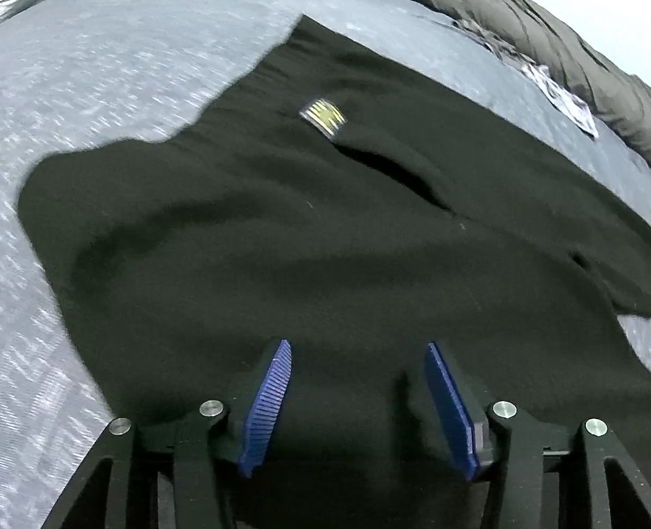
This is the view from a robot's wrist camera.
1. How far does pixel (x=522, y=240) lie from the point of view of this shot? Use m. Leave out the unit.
0.20
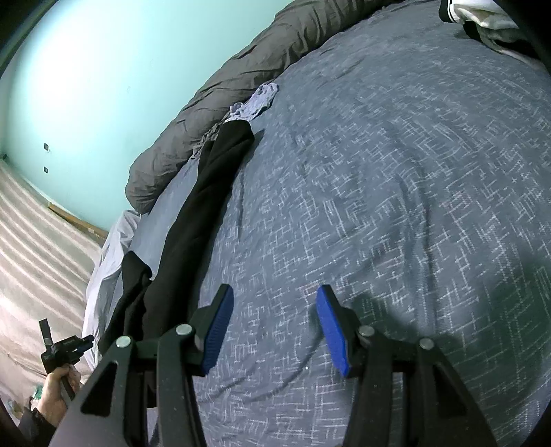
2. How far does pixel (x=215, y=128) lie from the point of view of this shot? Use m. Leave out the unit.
0.69
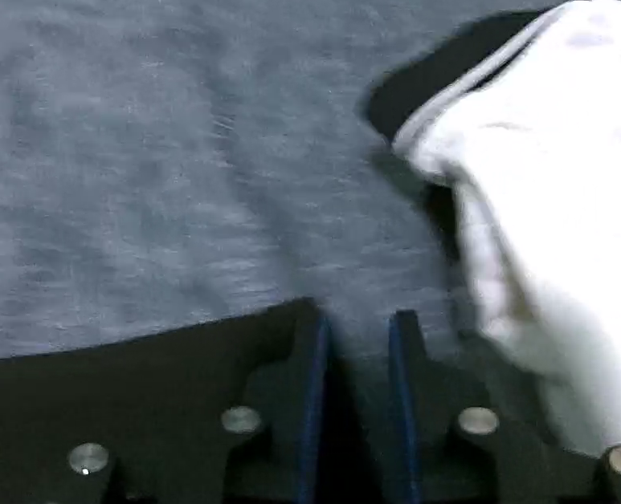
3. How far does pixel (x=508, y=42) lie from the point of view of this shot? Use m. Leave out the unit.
0.15
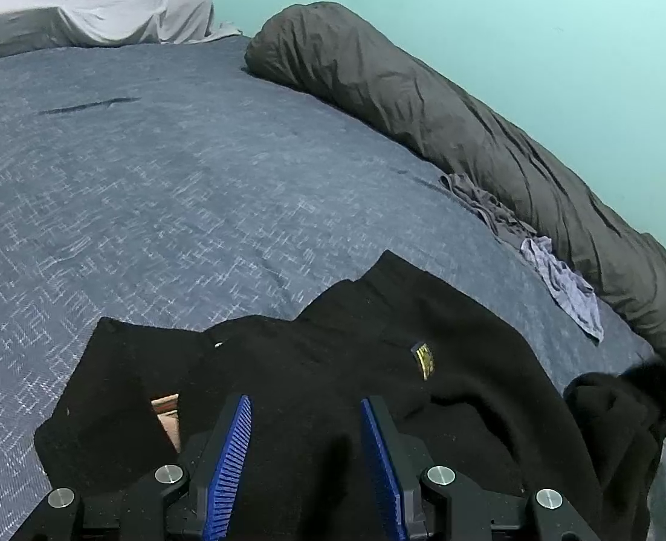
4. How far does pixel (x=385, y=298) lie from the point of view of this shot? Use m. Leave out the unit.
0.28
